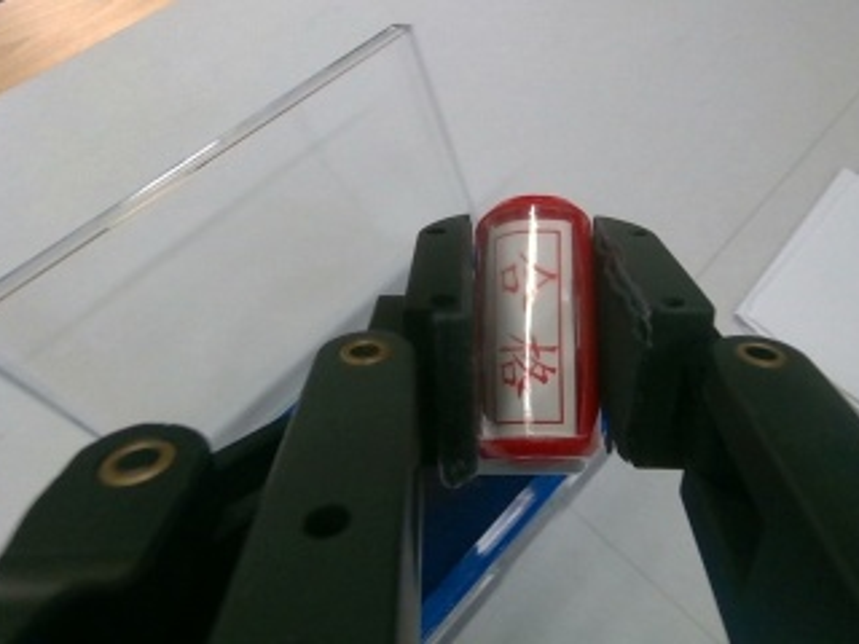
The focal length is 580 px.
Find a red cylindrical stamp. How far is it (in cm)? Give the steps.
Location: (532, 234)
Edge pixels: (532, 196), (540, 456)
Size in the image = √((540 - 532)² + (456 - 196)²) = 260 px
True size ≈ 4.7 cm
Depth = focal length · true size / size in the image = 580 · 4.7 / 260 = 10.5 cm
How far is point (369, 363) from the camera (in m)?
0.077
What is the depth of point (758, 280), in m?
0.235
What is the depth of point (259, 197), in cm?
25.1
